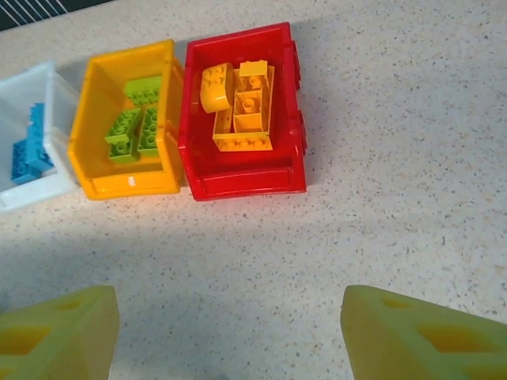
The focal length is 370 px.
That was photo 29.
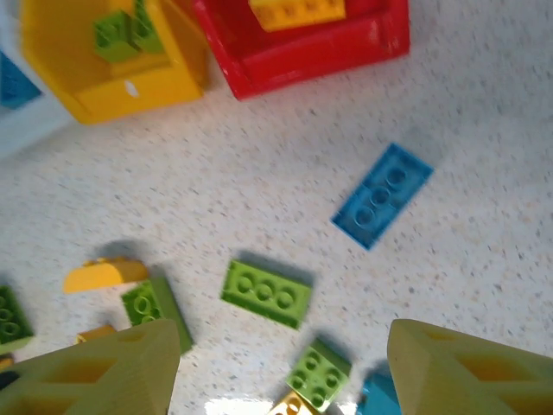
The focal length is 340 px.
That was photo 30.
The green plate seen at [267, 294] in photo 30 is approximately 1.2 inches in width.
